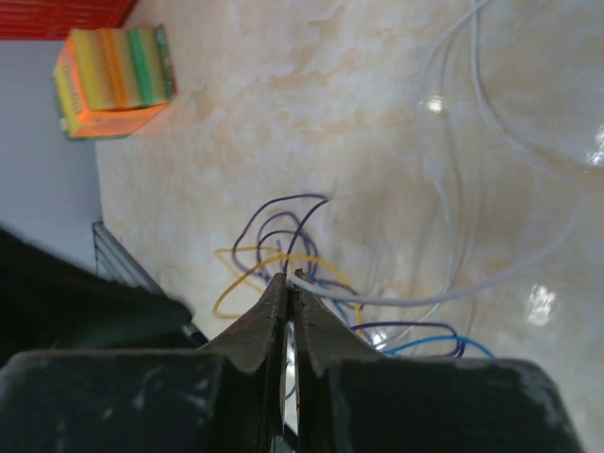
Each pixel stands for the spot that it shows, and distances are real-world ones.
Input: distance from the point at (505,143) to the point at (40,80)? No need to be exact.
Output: About 63 cm apart.
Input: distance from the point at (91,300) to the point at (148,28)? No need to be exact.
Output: About 29 cm apart.
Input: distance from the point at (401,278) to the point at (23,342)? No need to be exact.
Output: About 19 cm apart.
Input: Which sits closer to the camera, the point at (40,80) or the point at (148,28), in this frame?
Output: The point at (148,28), by the look of it.
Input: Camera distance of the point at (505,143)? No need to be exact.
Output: I'd estimate 15 cm.
